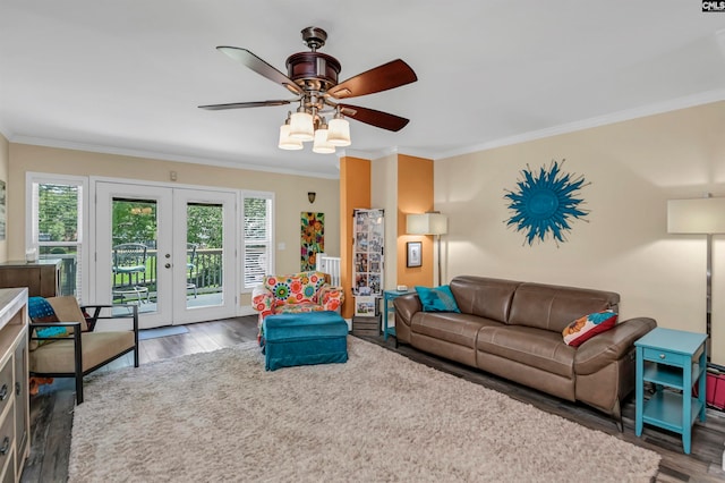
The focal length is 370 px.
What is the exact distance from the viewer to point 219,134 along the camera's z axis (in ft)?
13.9

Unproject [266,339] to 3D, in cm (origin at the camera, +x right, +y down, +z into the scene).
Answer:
(-93, 95, 357)

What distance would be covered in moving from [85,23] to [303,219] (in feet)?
15.2

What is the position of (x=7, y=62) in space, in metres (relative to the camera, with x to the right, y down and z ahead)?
(-2.40, -1.20, 2.49)

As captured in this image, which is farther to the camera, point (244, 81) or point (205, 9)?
point (244, 81)

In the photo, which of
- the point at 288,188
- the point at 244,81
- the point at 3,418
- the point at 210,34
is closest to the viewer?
the point at 3,418

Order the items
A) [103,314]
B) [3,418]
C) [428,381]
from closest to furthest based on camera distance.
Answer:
[3,418] < [428,381] < [103,314]

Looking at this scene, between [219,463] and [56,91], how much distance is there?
3.10 metres

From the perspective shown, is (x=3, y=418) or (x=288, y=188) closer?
(x=3, y=418)

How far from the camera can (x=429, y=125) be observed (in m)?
3.92

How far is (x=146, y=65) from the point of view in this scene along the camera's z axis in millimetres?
2525

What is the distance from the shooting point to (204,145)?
473 centimetres

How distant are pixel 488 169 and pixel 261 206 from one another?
144 inches

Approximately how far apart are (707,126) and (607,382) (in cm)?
228

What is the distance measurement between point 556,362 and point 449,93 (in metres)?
2.33

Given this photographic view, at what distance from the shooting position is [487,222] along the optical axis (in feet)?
15.3

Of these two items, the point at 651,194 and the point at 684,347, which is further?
the point at 651,194

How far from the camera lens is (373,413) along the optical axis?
2746 mm

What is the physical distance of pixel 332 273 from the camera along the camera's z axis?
18.3 feet

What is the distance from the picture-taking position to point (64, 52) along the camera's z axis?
2350 mm

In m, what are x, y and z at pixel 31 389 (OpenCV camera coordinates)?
(-2.72, 1.22, 3.03)

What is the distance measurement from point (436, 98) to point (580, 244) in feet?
7.09

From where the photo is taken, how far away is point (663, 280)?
327 cm
